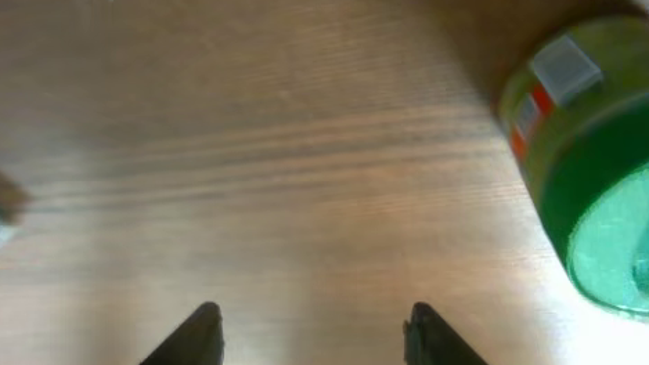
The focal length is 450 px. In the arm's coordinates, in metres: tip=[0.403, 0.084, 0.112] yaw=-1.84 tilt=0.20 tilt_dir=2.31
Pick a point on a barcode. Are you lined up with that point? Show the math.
Barcode: pixel (566, 72)
Where the gripper would land: (339, 89)
Offset right in the image ≈ 0.075 m
Offset up in the image ≈ 0.025 m
Image right, in the arm's axes = (cos(yaw), sin(yaw)) = (cos(-1.84), sin(-1.84)) = (-0.266, -0.964)
Image up, in the arm's axes = (-sin(yaw), cos(yaw)) = (0.964, -0.266)
Move = offset right * image right + offset up * image up = 0.075 * (-0.266, -0.964) + 0.025 * (0.964, -0.266) = (0.004, -0.079) m
New position = tip + move = (0.403, 0.084) + (0.004, -0.079) = (0.407, 0.005) m
Length of the move = sqrt(0.004^2 + (-0.079)^2) = 0.079 m
Lined up (within 0.02 m)? 0.079 >= 0.02, so no
